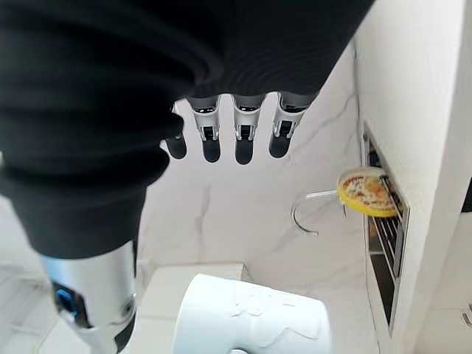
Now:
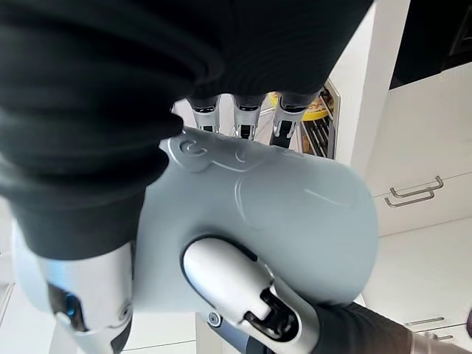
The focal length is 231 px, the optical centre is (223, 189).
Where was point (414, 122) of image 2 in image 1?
out of view
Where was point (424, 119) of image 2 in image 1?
out of view
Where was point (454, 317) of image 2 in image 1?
out of view
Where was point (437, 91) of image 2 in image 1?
out of view
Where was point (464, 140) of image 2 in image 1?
out of view
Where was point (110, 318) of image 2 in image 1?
on the gripper
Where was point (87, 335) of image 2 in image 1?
on the gripper
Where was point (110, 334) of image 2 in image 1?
on the gripper
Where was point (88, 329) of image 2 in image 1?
on the gripper
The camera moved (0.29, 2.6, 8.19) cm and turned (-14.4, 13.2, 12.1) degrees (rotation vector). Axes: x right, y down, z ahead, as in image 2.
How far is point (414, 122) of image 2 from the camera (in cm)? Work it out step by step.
In image 1: out of view, so can't triangulate
Estimated depth: about 44.4 cm
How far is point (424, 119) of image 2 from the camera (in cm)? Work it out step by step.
In image 1: out of view, so can't triangulate
Estimated depth: about 43.9 cm
